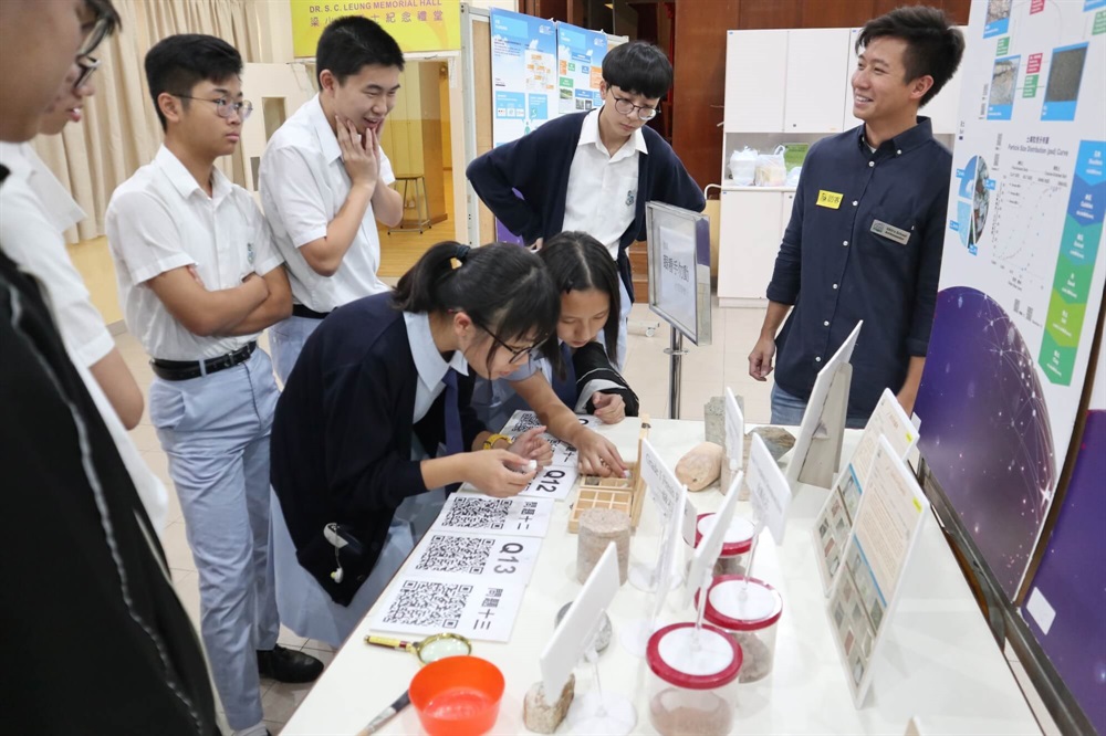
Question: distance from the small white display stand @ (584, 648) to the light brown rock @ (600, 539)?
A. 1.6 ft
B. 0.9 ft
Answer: B. 0.9 ft

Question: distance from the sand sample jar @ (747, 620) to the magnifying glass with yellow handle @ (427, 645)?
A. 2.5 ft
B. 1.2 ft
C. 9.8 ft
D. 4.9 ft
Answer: B. 1.2 ft

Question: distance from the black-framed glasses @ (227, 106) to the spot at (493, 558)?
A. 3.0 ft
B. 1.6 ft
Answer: A. 3.0 ft

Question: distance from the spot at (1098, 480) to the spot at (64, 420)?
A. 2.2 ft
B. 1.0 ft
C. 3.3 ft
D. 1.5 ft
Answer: C. 3.3 ft

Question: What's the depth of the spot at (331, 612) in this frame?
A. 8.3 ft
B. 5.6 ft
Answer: B. 5.6 ft

